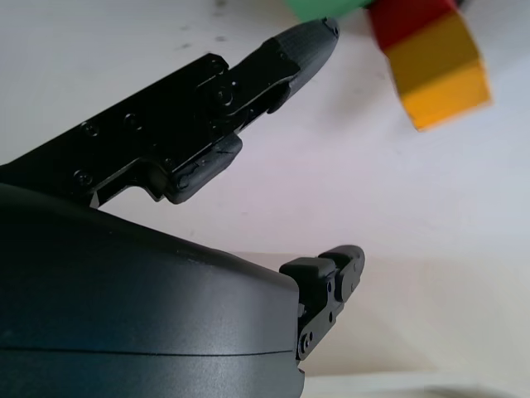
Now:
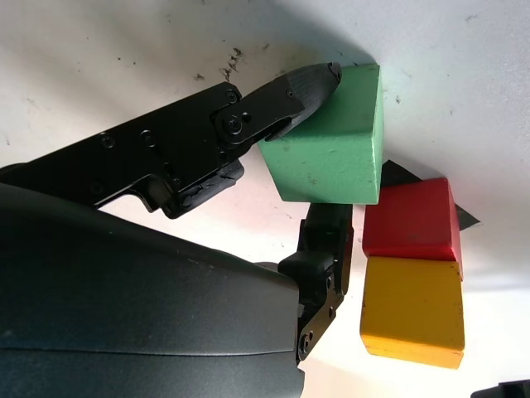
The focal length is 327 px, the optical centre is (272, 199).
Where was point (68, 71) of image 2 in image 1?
[106, 23]
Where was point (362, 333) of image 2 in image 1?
[399, 97]
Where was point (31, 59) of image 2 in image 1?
[78, 26]
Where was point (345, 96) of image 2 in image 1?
out of view
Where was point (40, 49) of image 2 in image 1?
[82, 11]
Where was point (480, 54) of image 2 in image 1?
out of view
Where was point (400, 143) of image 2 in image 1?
out of view
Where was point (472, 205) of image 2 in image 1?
out of view
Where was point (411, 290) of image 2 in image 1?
[426, 49]
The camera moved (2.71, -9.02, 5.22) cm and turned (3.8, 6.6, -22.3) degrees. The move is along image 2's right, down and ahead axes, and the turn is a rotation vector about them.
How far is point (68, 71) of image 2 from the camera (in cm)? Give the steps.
In image 1: (106, 23)
Lens distortion: small
With the camera's turn undone = (106, 23) rotated by (-3.8, -6.6, 22.3) degrees = (143, -16)
Shift in y = -16 - 71 = -87 px
Pixels from centre = -16 - 199 = -215 px
Depth = (focal length * move down - pixels from centre * move ahead) / shift = (327 * (-9.02) - (-215) * 5.22) / (-87) = (-2949.54 - (-1122.3)) / (-87) = -1827.24 / (-87) = 21.0 cm
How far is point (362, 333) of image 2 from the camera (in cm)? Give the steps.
In image 1: (399, 97)
Lens distortion: small
With the camera's turn undone = (399, 97) rotated by (-3.8, -6.6, 22.3) degrees = (380, 169)
Shift in y = 169 - 333 = -164 px
Pixels from centre = 169 - 199 = -30 px
Depth = (focal length * move down - pixels from centre * move ahead) / shift = (327 * (-9.02) - (-30) * 5.22) / (-164) = (-2949.54 - (-156.6)) / (-164) = -2792.94 / (-164) = 17.0 cm
